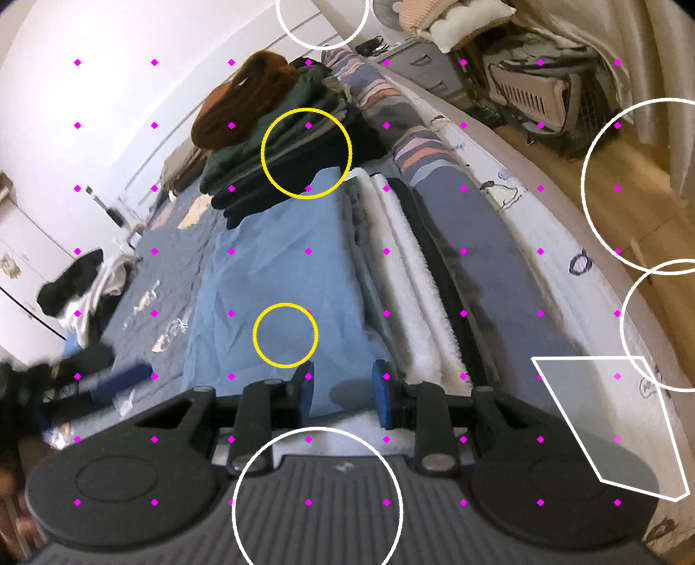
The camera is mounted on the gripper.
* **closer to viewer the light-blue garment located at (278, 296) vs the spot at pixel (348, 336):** spot at pixel (348, 336)
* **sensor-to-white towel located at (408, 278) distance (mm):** 215
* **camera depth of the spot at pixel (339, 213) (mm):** 258
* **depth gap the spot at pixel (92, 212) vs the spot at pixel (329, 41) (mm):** 620
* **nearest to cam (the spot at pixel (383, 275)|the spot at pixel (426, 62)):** spot at pixel (383, 275)
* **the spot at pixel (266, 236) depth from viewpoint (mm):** 316
